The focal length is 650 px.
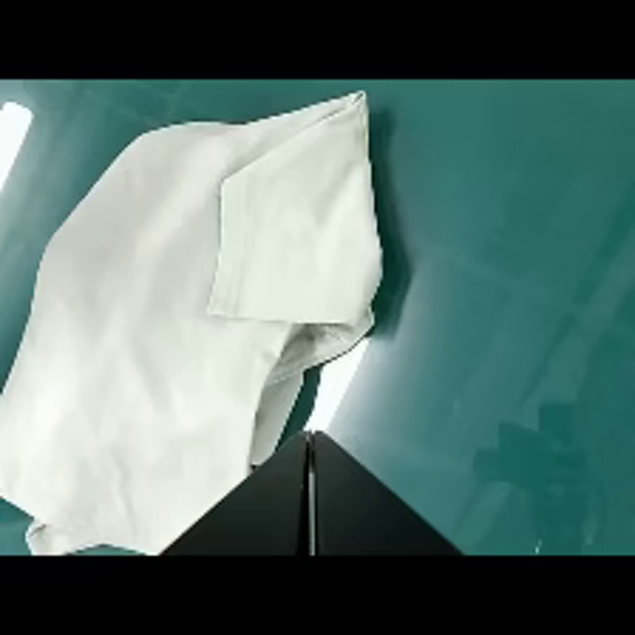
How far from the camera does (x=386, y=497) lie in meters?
0.123

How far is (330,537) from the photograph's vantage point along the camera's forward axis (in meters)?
0.118

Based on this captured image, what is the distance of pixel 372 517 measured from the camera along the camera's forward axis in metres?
0.116

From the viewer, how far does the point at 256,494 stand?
0.417 feet

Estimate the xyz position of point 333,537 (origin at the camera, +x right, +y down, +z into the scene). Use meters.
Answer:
(0.010, 0.033, 0.115)

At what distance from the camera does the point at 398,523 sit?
0.115m

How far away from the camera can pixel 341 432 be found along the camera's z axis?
1.511 ft

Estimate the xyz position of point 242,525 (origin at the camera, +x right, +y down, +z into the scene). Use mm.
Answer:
(-6, 30, 113)

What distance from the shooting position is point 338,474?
13.7 cm

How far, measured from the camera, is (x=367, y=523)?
0.374 feet

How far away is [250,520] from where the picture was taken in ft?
0.380
